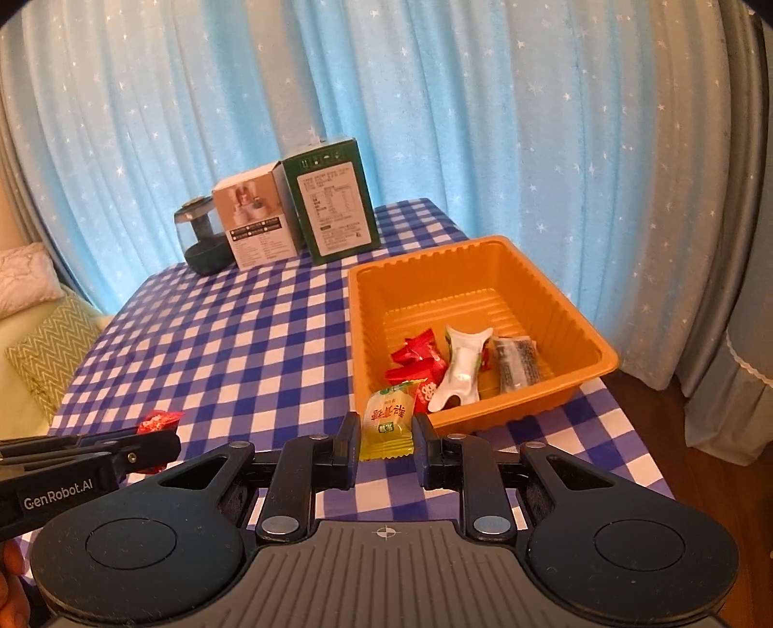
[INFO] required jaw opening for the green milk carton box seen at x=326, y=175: 0.12 m.
